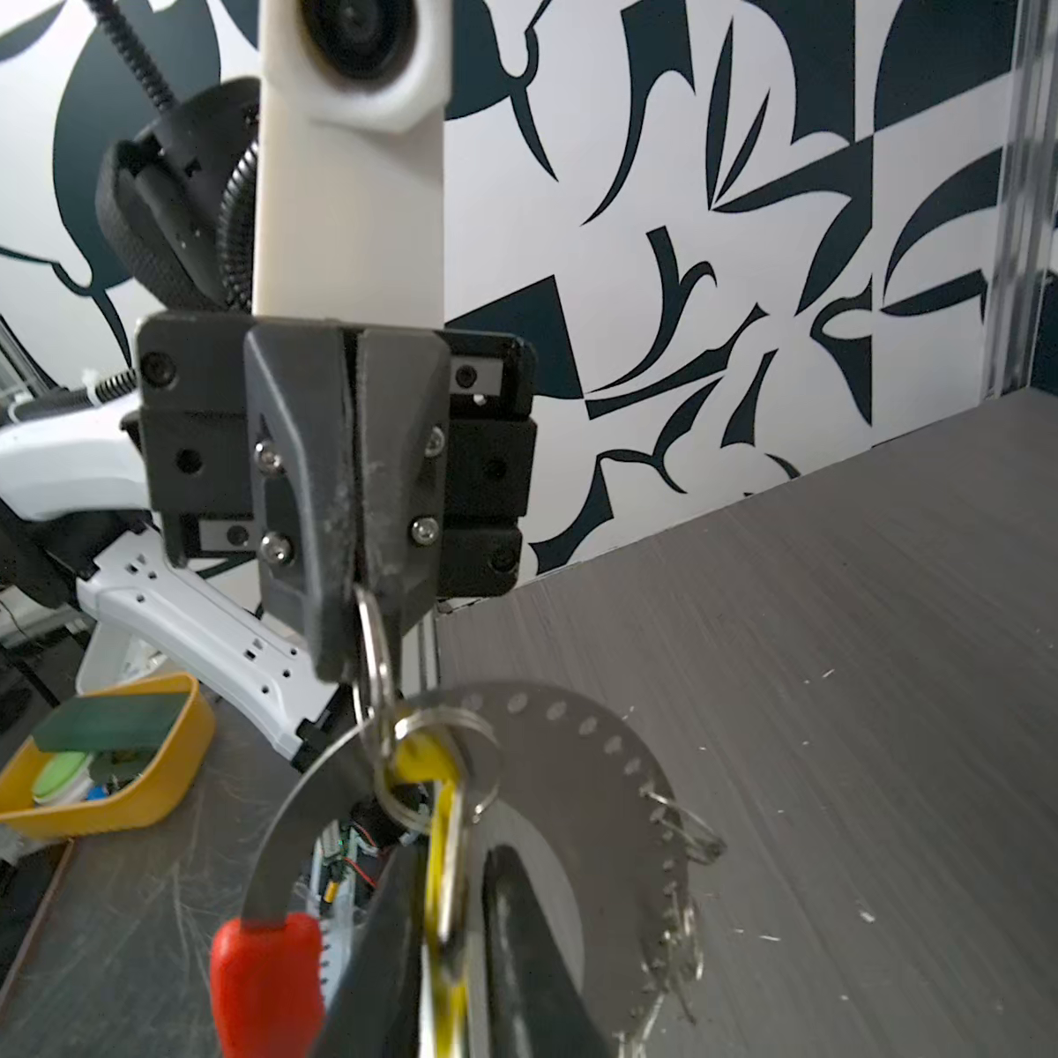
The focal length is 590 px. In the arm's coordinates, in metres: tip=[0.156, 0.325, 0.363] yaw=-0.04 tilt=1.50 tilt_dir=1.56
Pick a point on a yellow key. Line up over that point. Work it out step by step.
Yellow key: pixel (439, 825)
Going straight down, the gripper lands at: (449, 874)
Error right in the picture ≈ 0.003 m
Error up in the picture ≈ -0.001 m
Picture right, in the arm's axes = (cos(yaw), sin(yaw)) = (cos(-0.04), sin(-0.04)) = (0.999, -0.040)
Picture up, in the arm's axes = (-sin(yaw), cos(yaw)) = (0.040, 0.999)
Move = error right × picture right + error up × picture up = 0.003 × (0.999, -0.040) + (-0.001) × (0.040, 0.999) = (0.003, -0.001) m
Target = tip + move = (0.156, 0.325) + (0.003, -0.001) = (0.159, 0.324) m
Length of the move = √(0.003² + (-0.001)²) = 0.003 m
Lined up before the move (within 0.02 m)? 0.003 < 0.02, so yes
